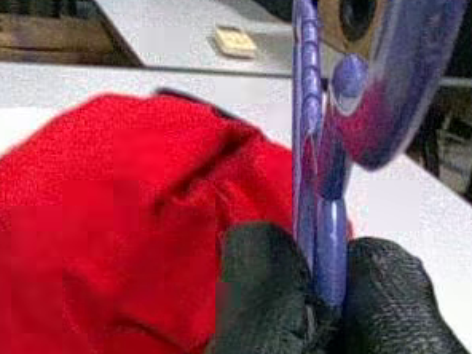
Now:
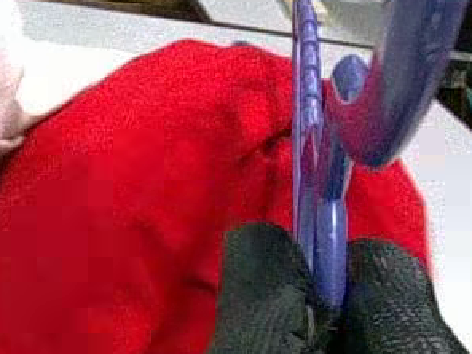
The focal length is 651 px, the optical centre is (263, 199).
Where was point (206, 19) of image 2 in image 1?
[138, 64]
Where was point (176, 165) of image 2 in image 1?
[96, 214]
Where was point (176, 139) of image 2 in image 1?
[95, 190]
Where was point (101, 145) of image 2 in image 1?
[24, 203]
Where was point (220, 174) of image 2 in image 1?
[139, 219]
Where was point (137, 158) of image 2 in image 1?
[60, 212]
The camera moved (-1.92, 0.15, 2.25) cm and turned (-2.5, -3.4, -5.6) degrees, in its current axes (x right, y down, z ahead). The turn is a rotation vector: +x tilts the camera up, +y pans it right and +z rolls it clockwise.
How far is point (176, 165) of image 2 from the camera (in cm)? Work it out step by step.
In image 1: (96, 214)
Lens distortion: small
Without the rotation = (96, 214) rotated by (2.5, 3.4, 5.6) degrees = (137, 171)
Shift in x = 137 − 176 = -39 px
Pixels from centre = 137 − 263 = -126 px
Depth = (focal length × move right − pixels from centre × move ahead) ÷ shift = (651 × (-1.92) − (-126) × 2.25) ÷ (-39) = (-1249.92 − (-283.5)) ÷ (-39) = -966.42 ÷ (-39) = 24.8 cm
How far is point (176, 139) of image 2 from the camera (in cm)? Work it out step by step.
In image 1: (95, 190)
Lens distortion: small
Without the rotation = (95, 190) rotated by (2.5, 3.4, 5.6) degrees = (138, 148)
Shift in x = 138 − 176 = -38 px
Pixels from centre = 138 − 263 = -125 px
Depth = (focal length × move right − pixels from centre × move ahead) ÷ shift = (651 × (-1.92) − (-125) × 2.25) ÷ (-38) = (-1249.92 − (-281.25)) ÷ (-38) = -968.67 ÷ (-38) = 25.5 cm
